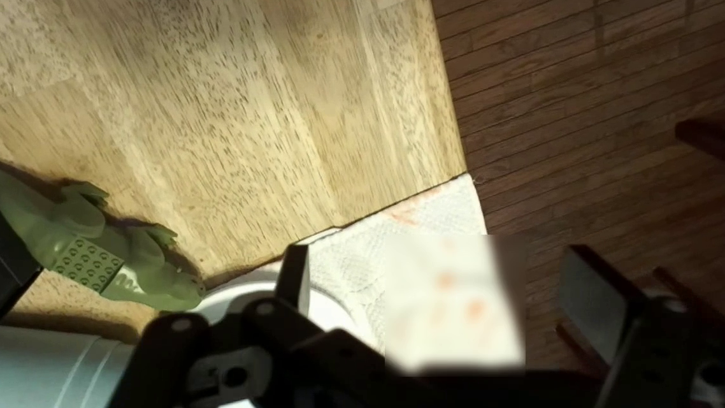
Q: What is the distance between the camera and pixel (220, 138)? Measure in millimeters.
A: It's roughly 336 millimeters from the lens.
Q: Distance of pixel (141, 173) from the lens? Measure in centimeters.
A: It's 33.6 centimeters away.
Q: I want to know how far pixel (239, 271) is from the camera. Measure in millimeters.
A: It's about 390 millimeters away.
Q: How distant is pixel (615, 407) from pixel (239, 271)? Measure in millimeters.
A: Approximately 346 millimeters.
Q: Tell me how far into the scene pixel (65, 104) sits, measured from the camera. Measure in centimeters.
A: It's about 30.6 centimeters away.
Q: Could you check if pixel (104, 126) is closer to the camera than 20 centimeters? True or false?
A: False
